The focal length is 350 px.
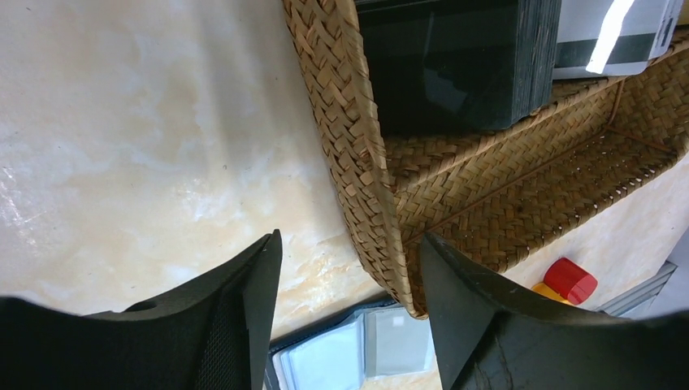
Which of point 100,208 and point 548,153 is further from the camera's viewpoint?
point 548,153

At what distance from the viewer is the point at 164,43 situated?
0.440 feet

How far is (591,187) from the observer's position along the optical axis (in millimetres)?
260

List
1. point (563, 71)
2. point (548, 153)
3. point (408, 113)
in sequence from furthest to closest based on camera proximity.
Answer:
point (548, 153) > point (563, 71) > point (408, 113)

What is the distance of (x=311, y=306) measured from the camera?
24.8 cm

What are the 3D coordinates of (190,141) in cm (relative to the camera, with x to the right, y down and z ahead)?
(-7.1, -2.4, 15.6)

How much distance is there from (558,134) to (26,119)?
1.056 feet

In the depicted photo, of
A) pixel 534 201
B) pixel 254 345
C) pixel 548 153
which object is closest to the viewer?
pixel 254 345

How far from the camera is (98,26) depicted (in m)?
0.123

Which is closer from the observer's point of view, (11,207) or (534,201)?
(11,207)

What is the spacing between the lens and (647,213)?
46.3cm

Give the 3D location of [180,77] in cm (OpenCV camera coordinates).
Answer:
(-6.9, -4.8, 14.2)

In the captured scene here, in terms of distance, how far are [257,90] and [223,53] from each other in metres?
0.021

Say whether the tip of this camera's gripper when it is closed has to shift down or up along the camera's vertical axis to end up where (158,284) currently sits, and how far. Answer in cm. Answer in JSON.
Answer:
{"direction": "down", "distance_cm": 2.8}

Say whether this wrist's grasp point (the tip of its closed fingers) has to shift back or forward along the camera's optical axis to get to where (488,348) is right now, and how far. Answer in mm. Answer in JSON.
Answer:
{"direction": "back", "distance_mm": 75}

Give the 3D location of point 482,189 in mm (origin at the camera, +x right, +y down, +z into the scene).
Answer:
(100, -4, 265)

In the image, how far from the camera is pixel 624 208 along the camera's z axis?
41.8 cm

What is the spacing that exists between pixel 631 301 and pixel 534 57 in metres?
0.734

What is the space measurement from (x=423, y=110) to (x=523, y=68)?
42 millimetres

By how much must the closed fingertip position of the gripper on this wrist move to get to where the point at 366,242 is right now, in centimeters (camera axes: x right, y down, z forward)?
(0.9, 0.6, 3.7)

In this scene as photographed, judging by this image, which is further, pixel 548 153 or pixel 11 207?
pixel 548 153

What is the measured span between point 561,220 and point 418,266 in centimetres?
11.1

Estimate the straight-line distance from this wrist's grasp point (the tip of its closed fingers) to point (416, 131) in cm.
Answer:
6.0

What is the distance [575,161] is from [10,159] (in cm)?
34.8

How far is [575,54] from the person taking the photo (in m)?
0.174

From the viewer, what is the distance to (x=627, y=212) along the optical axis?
429 millimetres

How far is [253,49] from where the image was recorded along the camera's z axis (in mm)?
150
